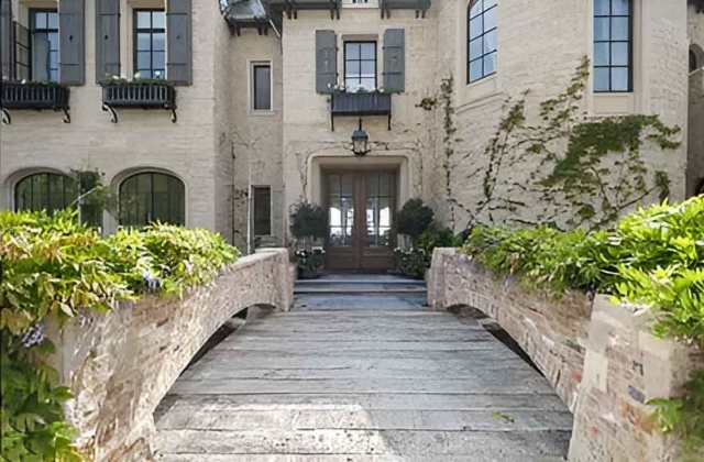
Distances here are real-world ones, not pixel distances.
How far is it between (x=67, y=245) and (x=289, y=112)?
784cm

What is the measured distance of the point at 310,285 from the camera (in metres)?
7.71

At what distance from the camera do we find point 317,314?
5.95m

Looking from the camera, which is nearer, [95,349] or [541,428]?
[95,349]

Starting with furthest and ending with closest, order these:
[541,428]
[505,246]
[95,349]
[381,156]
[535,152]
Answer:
[381,156], [535,152], [505,246], [541,428], [95,349]

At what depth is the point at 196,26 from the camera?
8.91 metres

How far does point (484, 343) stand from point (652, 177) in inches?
206

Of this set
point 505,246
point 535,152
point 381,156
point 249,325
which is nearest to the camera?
point 505,246

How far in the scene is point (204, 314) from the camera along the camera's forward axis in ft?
11.5

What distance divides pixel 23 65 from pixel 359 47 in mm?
7130

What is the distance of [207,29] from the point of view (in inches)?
351

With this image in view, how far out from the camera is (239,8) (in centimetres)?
1009

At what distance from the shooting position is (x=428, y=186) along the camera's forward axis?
9.41 metres

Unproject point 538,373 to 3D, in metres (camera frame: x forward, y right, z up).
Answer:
(3.68, 1.61, -1.23)

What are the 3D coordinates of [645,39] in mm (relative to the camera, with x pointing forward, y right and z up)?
(7340, 5045, 3303)

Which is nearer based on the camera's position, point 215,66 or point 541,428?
point 541,428

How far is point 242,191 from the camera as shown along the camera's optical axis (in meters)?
9.96

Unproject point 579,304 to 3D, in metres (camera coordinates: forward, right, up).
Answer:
(2.54, 1.35, -0.44)

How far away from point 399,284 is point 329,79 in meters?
4.70

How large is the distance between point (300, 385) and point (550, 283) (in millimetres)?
2024

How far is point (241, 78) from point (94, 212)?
433cm

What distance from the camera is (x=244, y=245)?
9.90 m

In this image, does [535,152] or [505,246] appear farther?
[535,152]
